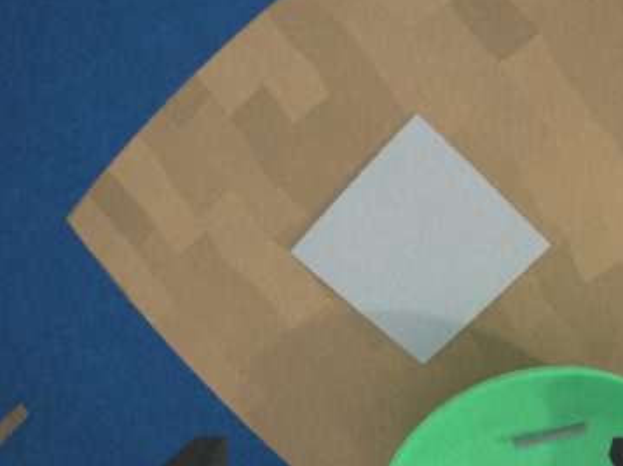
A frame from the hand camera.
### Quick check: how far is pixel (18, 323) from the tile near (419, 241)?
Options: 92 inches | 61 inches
61 inches

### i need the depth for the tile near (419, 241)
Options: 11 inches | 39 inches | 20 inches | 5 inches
11 inches

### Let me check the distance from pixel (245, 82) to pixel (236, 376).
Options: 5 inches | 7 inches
7 inches

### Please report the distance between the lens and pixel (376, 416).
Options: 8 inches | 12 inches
12 inches

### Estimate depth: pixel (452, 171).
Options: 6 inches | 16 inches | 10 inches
10 inches

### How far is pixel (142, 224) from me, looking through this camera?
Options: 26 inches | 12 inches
12 inches

